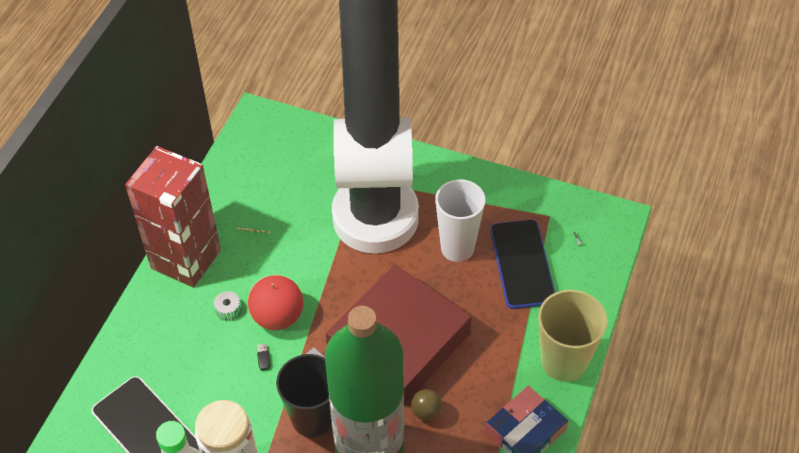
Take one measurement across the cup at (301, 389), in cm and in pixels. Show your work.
Physical size: about 10.8 cm
Edge pixels: (298, 354), (307, 436)
Size in the image = sqrt((307 - 298)^2 + (436 - 354)^2) = 82 px
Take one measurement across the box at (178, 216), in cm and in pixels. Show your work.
Physical size: about 10.1 cm
Edge pixels: (138, 225), (212, 209)
Size in the image = sqrt((212 - 138)^2 + (225 - 209)^2) = 76 px
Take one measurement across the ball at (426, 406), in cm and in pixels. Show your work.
Physical size: about 3.8 cm
Edge pixels: (426, 390), (426, 420)
Size in the image = 420 - 390 = 30 px
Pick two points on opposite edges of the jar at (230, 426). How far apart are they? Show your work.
Physical size: about 6.4 cm
Edge pixels: (196, 426), (252, 426)
Size in the image = 252 - 196 = 56 px
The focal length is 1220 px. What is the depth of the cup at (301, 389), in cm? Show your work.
Distance = focal length * physical size / size in the image = 1220 * 10.8 / 82 = 160.7 cm
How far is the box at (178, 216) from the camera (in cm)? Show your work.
Distance = focal length * physical size / size in the image = 1220 * 10.1 / 76 = 162.1 cm
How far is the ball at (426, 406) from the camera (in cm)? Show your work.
Distance = focal length * physical size / size in the image = 1220 * 3.8 / 30 = 154.5 cm
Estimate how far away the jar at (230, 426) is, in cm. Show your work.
Distance = focal length * physical size / size in the image = 1220 * 6.4 / 56 = 139.4 cm
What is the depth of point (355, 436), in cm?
143.5
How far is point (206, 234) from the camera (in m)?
1.676
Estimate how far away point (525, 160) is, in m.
3.035
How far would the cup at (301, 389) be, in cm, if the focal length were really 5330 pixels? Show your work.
Distance = focal length * physical size / size in the image = 5330 * 10.8 / 82 = 702.0 cm
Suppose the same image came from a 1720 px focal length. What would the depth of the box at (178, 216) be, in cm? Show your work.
Distance = focal length * physical size / size in the image = 1720 * 10.1 / 76 = 228.6 cm
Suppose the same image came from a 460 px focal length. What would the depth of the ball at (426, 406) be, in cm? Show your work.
Distance = focal length * physical size / size in the image = 460 * 3.8 / 30 = 58.3 cm
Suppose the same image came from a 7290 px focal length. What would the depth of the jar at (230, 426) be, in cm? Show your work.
Distance = focal length * physical size / size in the image = 7290 * 6.4 / 56 = 833.1 cm
